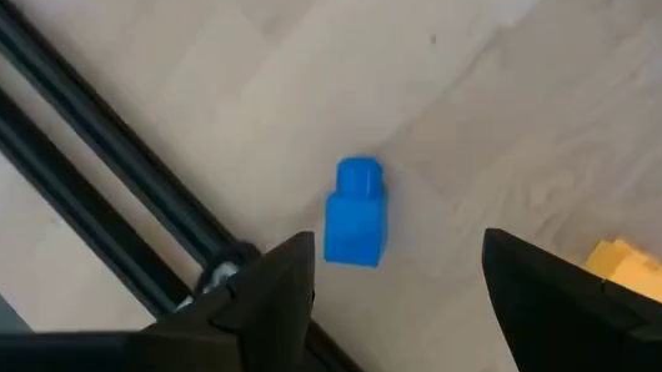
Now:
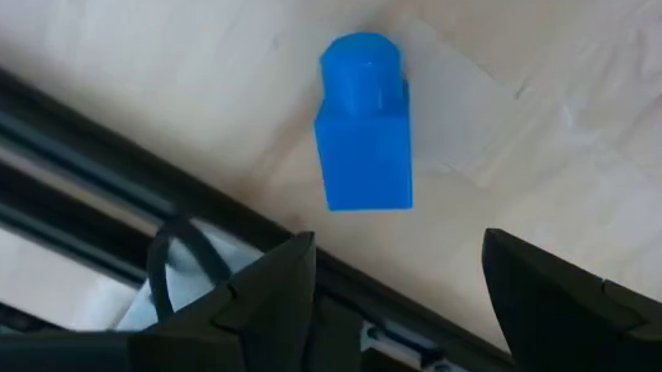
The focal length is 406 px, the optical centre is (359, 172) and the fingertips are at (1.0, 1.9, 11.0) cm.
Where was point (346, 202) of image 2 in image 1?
[334, 253]
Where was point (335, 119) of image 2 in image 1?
[340, 199]
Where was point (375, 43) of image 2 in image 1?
[369, 161]
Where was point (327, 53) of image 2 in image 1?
[340, 163]
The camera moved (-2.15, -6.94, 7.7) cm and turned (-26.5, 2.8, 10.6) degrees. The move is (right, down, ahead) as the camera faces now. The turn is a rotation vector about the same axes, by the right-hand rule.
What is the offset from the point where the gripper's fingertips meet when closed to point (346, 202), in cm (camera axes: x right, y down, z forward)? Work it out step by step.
Same point in image 1: (334, 253)
Lens distortion: small
Corrected for the turn = (334, 253) rotated by (26.5, -2.8, -10.6) degrees = (311, 68)
Parallax in y = 68 − 202 = -134 px
Pixels from centre = 68 − 172 = -104 px
Depth = (focal length × move down − pixels from centre × move ahead) / parallax = (406 × (-6.94) − (-104) × 7.7) / (-134) = (-2817.64 − (-800.8)) / (-134) = -2016.84 / (-134) = 15.1 cm
Right of the camera = (x − centre x) × depth / focal length = (346 − 359) × 15.1 / 406 = -0.5 cm
Down from the camera = (y − centre y) × depth / focal length = (202 − 172) × 15.1 / 406 = 1.1 cm
Offset = (right, down, depth) − fingertips = (-0.5, 1.1, 15.1) − (1.0, 1.9, 11.0) = (-1.5, -0.8, 4.1) cm
Would the fingertips close on that exact spot? no
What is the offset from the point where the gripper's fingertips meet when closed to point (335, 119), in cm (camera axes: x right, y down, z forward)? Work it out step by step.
Same point in image 1: (340, 199)
Lens distortion: small
Corrected for the turn = (340, 199) rotated by (26.5, -2.8, -10.6) degrees = (305, 9)
Parallax in y = 9 − 119 = -110 px
Pixels from centre = 9 − 172 = -163 px
Depth = (focal length × move down − pixels from centre × move ahead) / parallax = (406 × (-6.94) − (-163) × 7.7) / (-110) = (-2817.64 − (-1255.1)) / (-110) = -1562.54 / (-110) = 14.2 cm
Right of the camera = (x − centre x) × depth / focal length = (335 − 359) × 14.2 / 406 = -0.8 cm
Down from the camera = (y − centre y) × depth / focal length = (119 − 172) × 14.2 / 406 = -1.9 cm
Offset = (right, down, depth) − fingertips = (-0.8, -1.9, 14.2) − (1.0, 1.9, 11.0) = (-1.8, -3.8, 3.2) cm
Would the fingertips close on that exact spot? no
